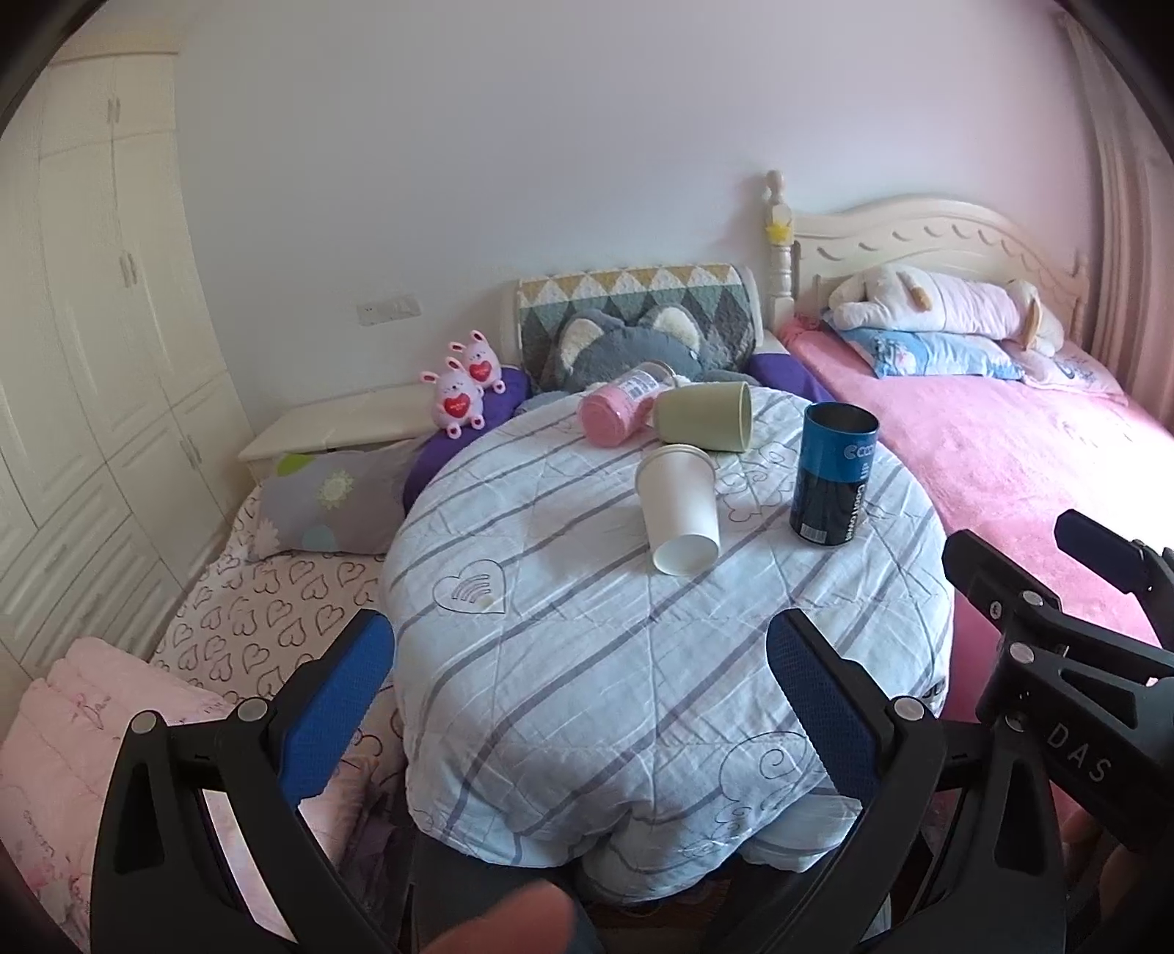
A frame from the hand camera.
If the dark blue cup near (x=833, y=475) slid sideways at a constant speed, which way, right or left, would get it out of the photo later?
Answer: left
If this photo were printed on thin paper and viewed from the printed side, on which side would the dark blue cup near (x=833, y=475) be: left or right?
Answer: right
